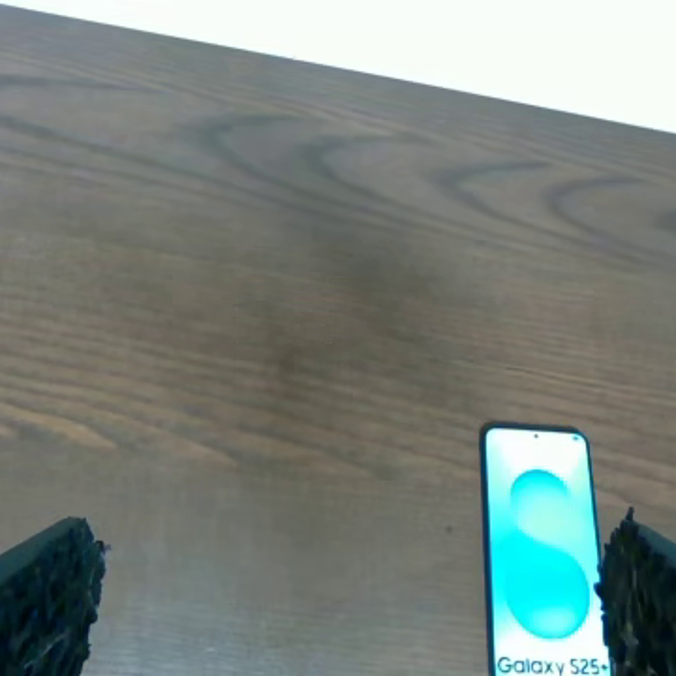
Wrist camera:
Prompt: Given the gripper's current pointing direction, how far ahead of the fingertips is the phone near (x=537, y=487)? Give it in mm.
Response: around 247 millimetres

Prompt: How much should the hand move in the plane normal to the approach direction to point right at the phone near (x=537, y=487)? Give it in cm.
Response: right by 11.9 centimetres; down by 19.2 centimetres

